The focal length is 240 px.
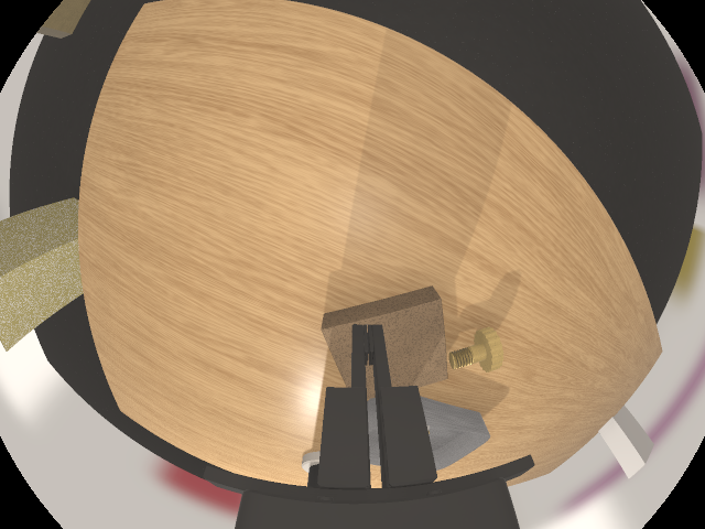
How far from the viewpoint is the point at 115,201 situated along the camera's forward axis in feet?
0.595

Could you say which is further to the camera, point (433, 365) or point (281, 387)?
point (281, 387)

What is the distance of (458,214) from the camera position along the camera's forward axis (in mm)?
197

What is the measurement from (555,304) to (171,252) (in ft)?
1.494

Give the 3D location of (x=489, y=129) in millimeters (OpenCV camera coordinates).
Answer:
(121, -119, 169)

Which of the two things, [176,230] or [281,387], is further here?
[281,387]

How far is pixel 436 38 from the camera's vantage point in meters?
0.673

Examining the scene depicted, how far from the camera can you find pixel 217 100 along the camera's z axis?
0.157 metres

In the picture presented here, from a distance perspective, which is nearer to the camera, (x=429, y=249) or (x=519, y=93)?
(x=429, y=249)

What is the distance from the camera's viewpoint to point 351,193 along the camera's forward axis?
191mm

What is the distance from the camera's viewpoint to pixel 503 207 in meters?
0.194

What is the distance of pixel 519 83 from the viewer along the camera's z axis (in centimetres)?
72.2

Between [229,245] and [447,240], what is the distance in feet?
0.648

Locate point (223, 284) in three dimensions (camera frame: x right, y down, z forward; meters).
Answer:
(-0.128, 0.020, 0.218)

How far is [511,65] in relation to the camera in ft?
2.266

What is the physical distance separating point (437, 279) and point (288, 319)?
150 millimetres

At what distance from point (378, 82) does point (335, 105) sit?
1.60 inches
